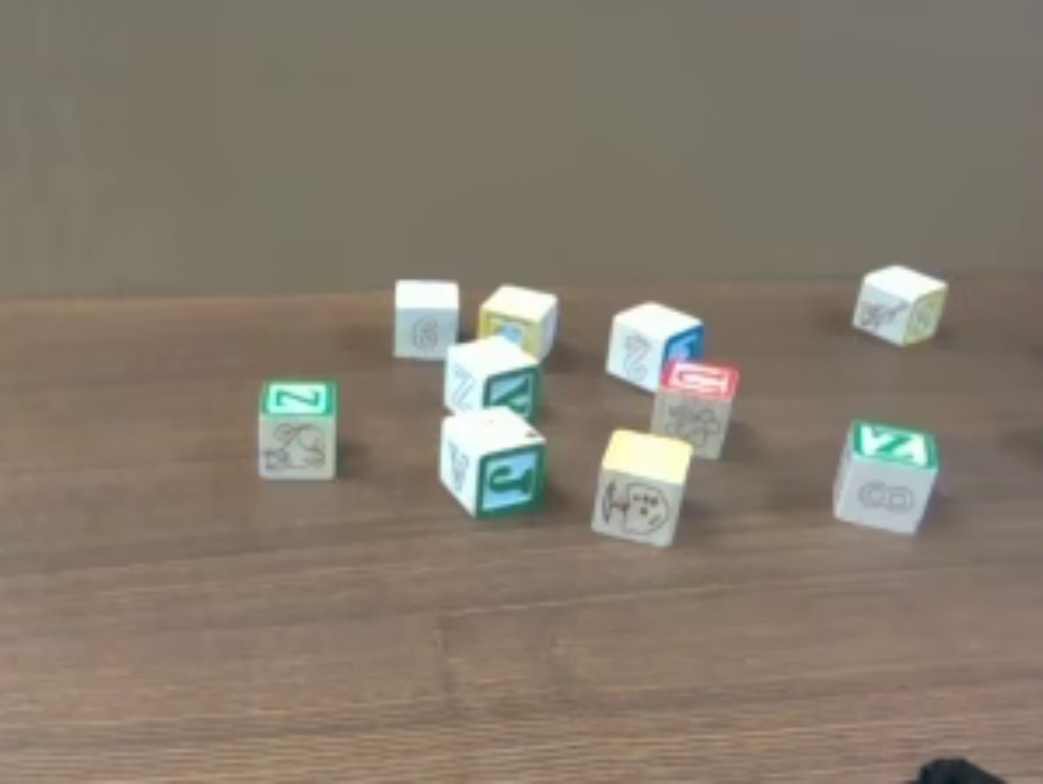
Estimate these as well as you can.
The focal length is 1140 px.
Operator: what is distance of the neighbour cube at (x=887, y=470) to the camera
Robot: 42.8 cm
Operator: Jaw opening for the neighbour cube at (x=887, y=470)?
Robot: 3.3 cm
